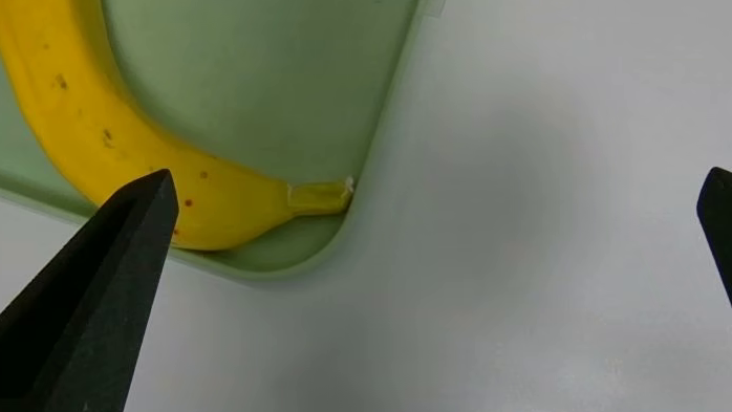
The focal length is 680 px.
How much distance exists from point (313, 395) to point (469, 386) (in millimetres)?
54

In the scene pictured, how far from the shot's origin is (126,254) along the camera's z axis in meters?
0.096

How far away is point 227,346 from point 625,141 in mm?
156

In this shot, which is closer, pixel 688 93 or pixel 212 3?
pixel 688 93

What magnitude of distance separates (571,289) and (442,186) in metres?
0.056

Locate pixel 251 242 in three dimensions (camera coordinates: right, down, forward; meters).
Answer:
(-0.040, 0.013, 0.241)

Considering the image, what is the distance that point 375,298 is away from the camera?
0.236 m

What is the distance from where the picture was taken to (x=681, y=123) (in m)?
0.232

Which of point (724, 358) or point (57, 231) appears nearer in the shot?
point (724, 358)

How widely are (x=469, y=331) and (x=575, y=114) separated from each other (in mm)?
84

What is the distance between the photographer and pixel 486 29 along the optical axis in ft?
0.796

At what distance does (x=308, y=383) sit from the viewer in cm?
23.6

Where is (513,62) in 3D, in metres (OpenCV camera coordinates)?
(0.052, -0.051, 0.240)

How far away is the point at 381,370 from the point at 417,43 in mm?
116

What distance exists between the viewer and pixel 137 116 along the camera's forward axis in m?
0.219

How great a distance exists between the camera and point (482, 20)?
243 millimetres

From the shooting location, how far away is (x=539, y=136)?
23.6 centimetres

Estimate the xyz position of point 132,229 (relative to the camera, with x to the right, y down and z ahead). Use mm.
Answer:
(-34, 3, 99)

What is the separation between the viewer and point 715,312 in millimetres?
223

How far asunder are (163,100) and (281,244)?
7.0 centimetres
